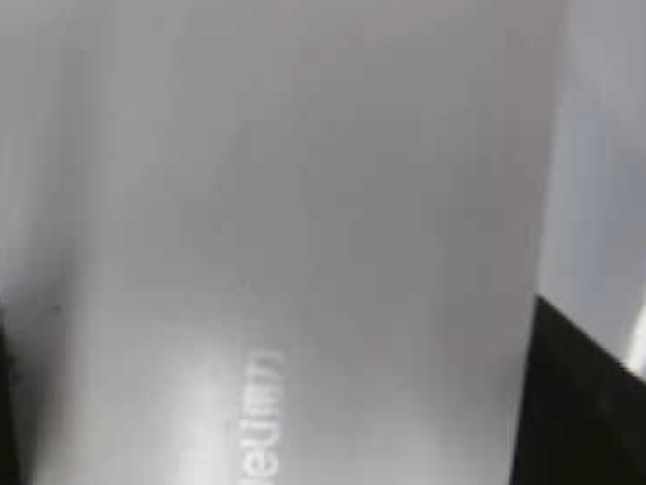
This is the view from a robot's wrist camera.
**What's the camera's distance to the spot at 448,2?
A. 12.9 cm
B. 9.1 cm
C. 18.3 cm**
B

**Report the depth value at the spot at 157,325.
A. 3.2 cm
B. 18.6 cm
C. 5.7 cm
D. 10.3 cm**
D

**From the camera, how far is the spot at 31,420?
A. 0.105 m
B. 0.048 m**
A

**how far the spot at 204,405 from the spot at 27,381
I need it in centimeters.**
2.1 cm

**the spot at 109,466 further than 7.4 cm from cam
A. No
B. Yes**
B

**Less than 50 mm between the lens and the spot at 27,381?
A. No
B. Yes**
A

